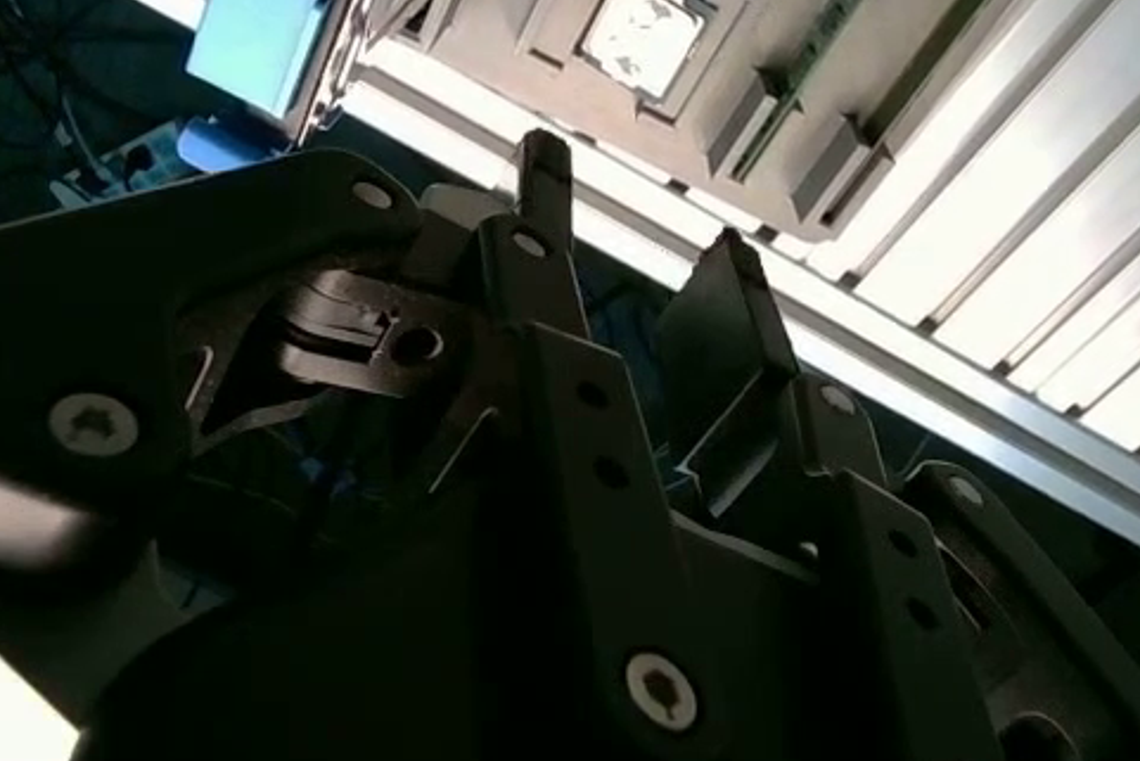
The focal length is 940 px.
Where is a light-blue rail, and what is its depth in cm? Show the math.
Position in the image: (259, 29)
Edges: (205, 7), (312, 52)
Size in pixels = sqrt((312 - 205)**2 + (52 - 7)**2) = 116 px
True size ~ 2.1 cm
Depth = focal length * true size / size in pixels = 940 * 2.1 / 116 = 17.0 cm
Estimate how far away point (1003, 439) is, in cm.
40.4
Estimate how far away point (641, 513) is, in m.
0.080
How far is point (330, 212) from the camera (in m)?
0.104
